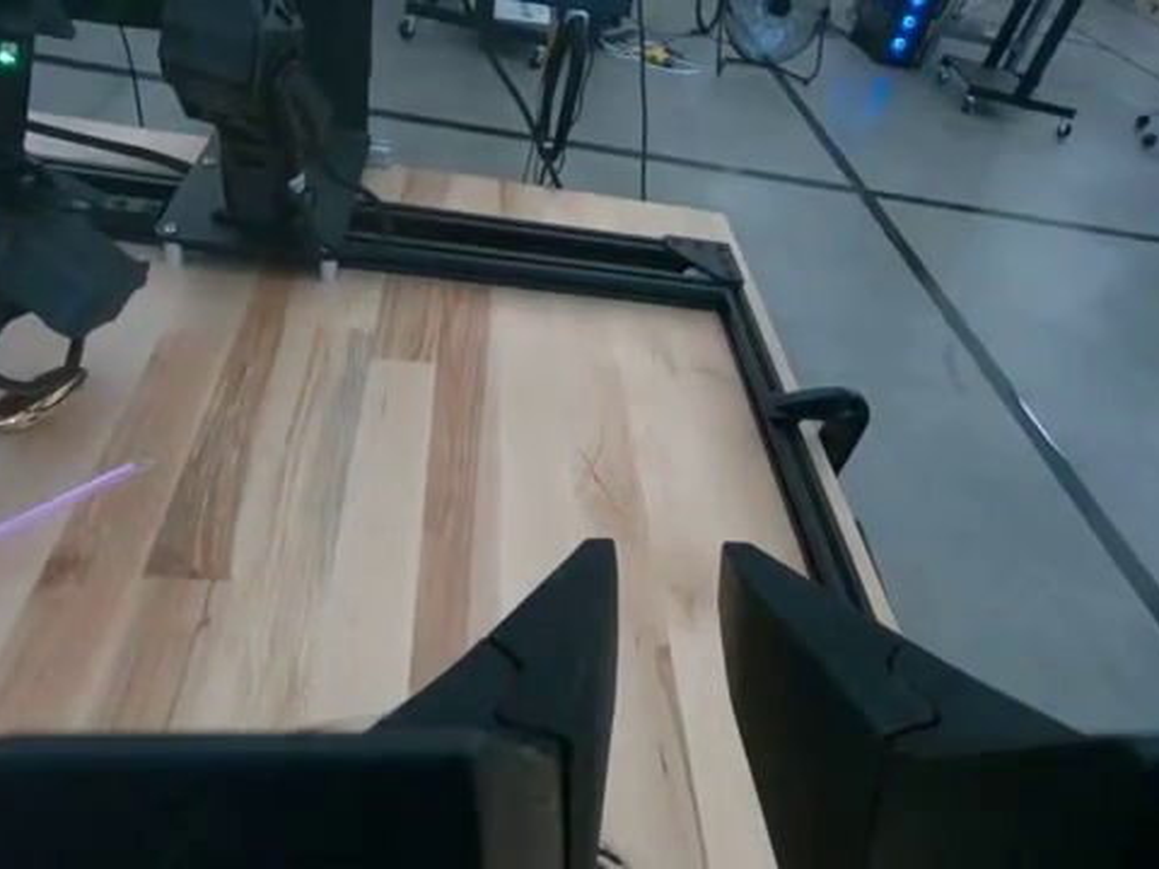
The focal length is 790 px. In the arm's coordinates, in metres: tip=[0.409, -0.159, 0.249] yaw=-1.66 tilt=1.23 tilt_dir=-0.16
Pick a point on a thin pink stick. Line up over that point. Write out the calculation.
Thin pink stick: at (44, 515)
Spot straight below the gripper: below the image
Error right in the image: about -0.241 m
Error up in the image: about 0.202 m
Image right, in the arm's axes = (cos(yaw), sin(yaw)) = (cos(-1.66), sin(-1.66)) = (-0.089, -0.996)
Image up, in the arm's axes = (-sin(yaw), cos(yaw)) = (0.996, -0.089)
Move = error right * image right + error up * image up = -0.241 * (-0.089, -0.996) + 0.202 * (0.996, -0.089) = (0.223, 0.222) m
Target = tip + move = (0.409, -0.159) + (0.223, 0.222) = (0.632, 0.063) m
Distance to move = sqrt(0.223^2 + 0.222^2) = 0.315 m
Lined up before moving (within 0.02 m)? 0.315 >= 0.02, so no
